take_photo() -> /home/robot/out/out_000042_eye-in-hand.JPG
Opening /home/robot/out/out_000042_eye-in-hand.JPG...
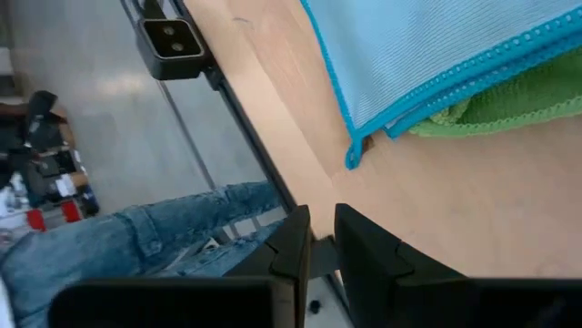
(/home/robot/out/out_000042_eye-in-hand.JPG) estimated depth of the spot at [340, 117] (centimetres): 19
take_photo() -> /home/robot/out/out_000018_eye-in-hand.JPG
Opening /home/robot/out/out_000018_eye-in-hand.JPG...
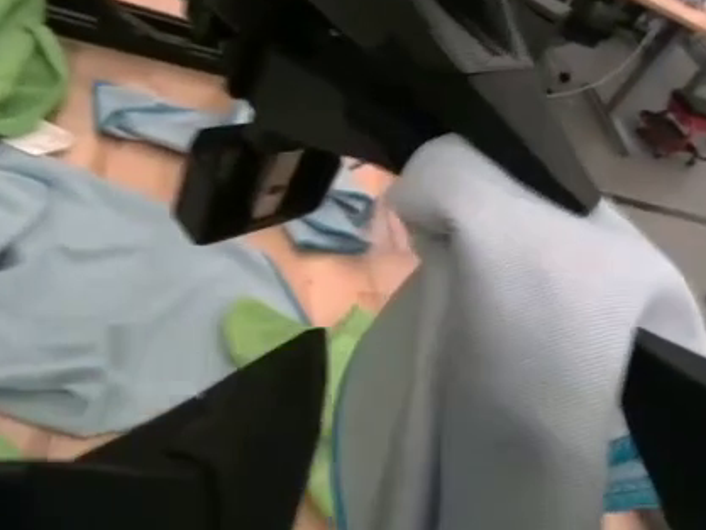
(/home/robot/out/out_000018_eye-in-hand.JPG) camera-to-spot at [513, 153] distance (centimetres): 11
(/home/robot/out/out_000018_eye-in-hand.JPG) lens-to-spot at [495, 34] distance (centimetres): 13
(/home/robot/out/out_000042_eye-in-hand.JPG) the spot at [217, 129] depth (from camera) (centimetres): 189
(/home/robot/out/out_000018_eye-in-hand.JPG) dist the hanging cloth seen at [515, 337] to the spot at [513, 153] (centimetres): 4
